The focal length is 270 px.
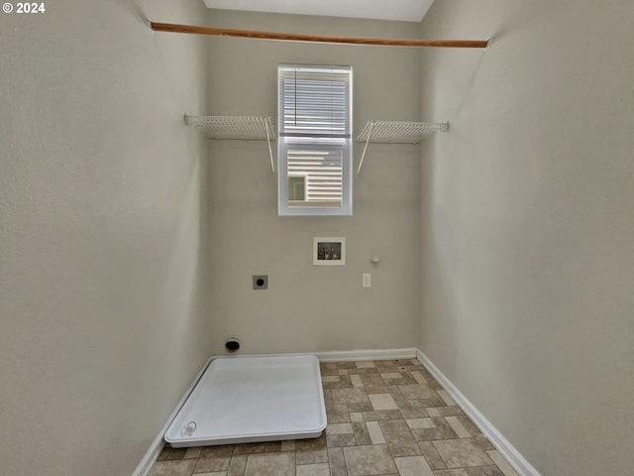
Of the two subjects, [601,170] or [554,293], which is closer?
[601,170]

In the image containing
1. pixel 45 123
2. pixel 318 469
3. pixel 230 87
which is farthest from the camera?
pixel 230 87

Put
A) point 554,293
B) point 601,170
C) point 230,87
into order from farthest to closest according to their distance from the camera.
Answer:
1. point 230,87
2. point 554,293
3. point 601,170

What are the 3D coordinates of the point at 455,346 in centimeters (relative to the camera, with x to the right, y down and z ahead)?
(92, 72, 182)

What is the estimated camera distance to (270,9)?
2.17 meters

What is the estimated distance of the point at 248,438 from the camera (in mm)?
1454

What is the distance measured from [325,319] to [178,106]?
1.87 meters

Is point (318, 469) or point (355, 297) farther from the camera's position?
point (355, 297)

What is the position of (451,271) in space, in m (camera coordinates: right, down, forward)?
(0.92, 0.23, 1.88)

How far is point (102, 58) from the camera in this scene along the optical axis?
38.9 inches

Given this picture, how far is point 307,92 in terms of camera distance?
2311 millimetres

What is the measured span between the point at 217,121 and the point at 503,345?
220cm

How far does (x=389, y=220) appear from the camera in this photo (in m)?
2.35

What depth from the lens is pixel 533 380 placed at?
3.92ft

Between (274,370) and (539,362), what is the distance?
67.9 inches

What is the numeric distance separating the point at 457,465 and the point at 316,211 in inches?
70.2

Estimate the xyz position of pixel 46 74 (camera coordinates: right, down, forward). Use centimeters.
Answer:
(-76, -46, 77)

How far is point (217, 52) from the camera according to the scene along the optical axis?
2188 millimetres

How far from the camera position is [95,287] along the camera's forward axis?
3.12 feet

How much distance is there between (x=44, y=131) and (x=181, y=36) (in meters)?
1.30

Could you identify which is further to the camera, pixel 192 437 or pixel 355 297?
pixel 355 297

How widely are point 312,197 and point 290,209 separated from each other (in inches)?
8.3

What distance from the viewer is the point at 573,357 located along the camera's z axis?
1.02 meters
